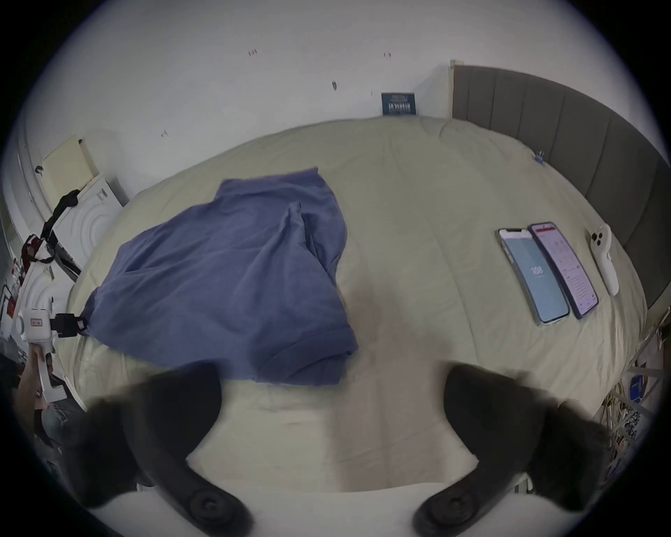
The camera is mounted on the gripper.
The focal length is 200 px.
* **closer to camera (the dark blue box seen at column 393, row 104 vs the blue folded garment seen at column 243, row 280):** The blue folded garment
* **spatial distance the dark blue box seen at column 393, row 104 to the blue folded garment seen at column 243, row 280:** 105.2cm
